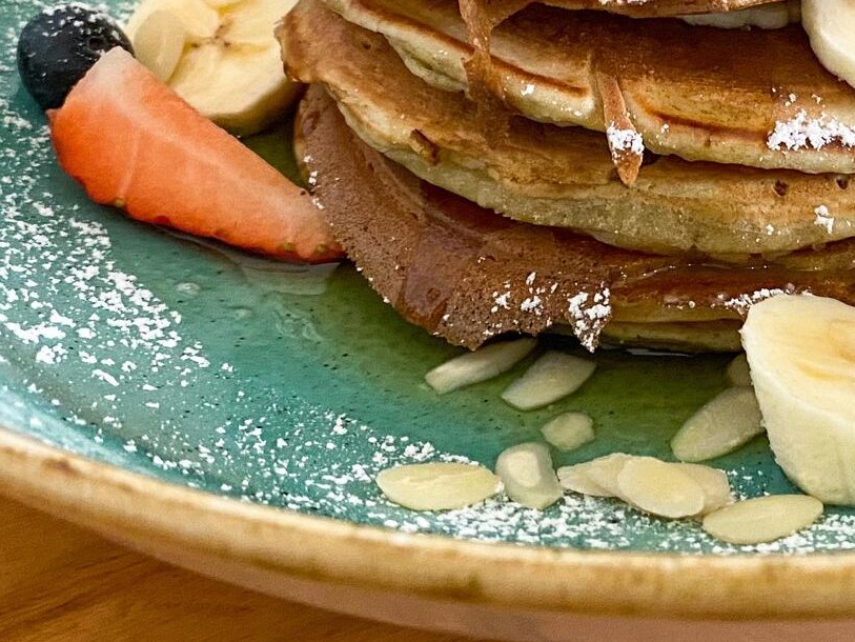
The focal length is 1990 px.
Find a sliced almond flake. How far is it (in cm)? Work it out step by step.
Location: (615, 463)
Endpoints: (556, 472), (733, 488)
Size in pixels = √((733 − 556)² + (488 − 472)²) = 178 px
Real size ≈ 1.9 cm
Distance from the camera = focal length × real size ÷ size in pixels = 1990 × 1.9 ÷ 178 = 21.2 cm
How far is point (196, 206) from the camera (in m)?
0.26
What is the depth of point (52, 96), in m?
0.27
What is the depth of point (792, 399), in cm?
21.3
